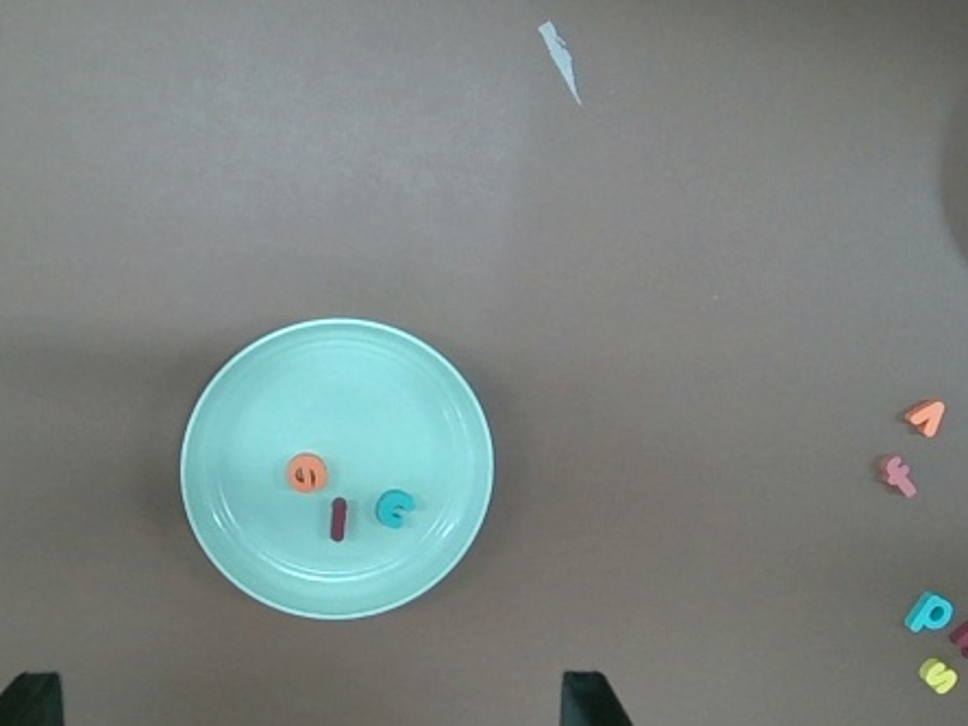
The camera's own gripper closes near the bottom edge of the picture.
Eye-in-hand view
Operator: Distance of the green plate @ (318, 372) from the gripper fingertips? Measure in centimetres. Tell me briefly.
Robot: roughly 38.4 centimetres
